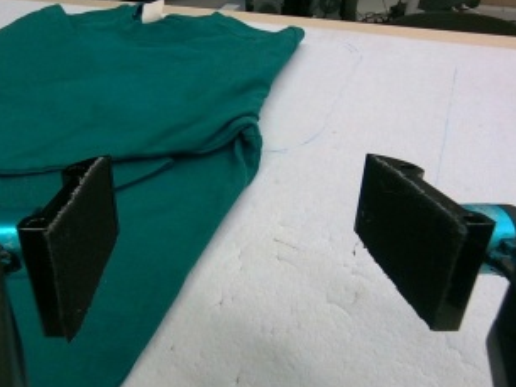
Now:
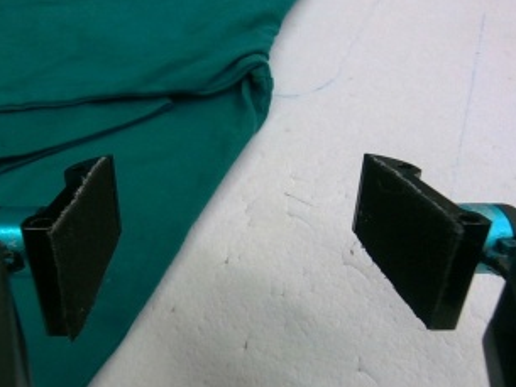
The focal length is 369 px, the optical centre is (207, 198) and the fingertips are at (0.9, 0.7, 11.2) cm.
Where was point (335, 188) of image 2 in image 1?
[320, 232]
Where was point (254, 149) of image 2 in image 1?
[246, 200]
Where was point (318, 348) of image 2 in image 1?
[304, 381]
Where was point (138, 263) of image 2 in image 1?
[141, 306]
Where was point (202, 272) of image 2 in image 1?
[198, 313]
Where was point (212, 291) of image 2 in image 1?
[207, 330]
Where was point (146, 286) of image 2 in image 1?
[148, 327]
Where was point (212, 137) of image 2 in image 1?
[208, 191]
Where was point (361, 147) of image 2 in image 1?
[343, 194]
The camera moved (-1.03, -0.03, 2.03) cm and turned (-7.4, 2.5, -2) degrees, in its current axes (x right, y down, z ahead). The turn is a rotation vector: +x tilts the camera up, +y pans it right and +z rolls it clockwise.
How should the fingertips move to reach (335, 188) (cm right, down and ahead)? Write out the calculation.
In image 1: (320, 232)
Lens distortion: small
Corrected for the turn = (320, 232) rotated by (7.4, -2.5, 2) degrees = (302, 188)
Shift in x = 302 − 335 = -33 px
Pixels from centre = 302 − 207 = 95 px
Depth = (focal length × move right − pixels from centre × move ahead) / shift = (369 × (-1.03) − 95 × 2.03) / (-33) = (-380.07 − 192.85) / (-33) = -572.92 / (-33) = 17.4 cm
Right of the camera = (x − centre x) × depth / focal length = (335 − 207) × 17.4 / 369 = 6.0 cm
Down from the camera = (y − centre y) × depth / focal length = (188 − 198) × 17.4 / 369 = -0.5 cm
Offset = (right, down, depth) − fingertips = (6.0, -0.5, 17.4) − (0.9, 0.7, 11.2) = (5.1, -1.2, 6.2) cm
Between the fingers? no
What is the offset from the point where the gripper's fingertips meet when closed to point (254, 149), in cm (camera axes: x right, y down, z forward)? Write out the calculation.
In image 1: (246, 200)
Lens distortion: small
Corrected for the turn = (246, 200) rotated by (7.4, -2.5, 2) degrees = (231, 153)
Shift in x = 231 − 254 = -23 px
Pixels from centre = 231 − 207 = 24 px
Depth = (focal length × move right − pixels from centre × move ahead) / shift = (369 × (-1.03) − 24 × 2.03) / (-23) = (-380.07 − 48.72) / (-23) = -428.79 / (-23) = 18.6 cm
Right of the camera = (x − centre x) × depth / focal length = (254 − 207) × 18.6 / 369 = 2.4 cm
Down from the camera = (y − centre y) × depth / focal length = (149 − 198) × 18.6 / 369 = -2.5 cm
Offset = (right, down, depth) − fingertips = (2.4, -2.5, 18.6) − (0.9, 0.7, 11.2) = (1.5, -3.2, 7.4) cm
Between the fingers? no
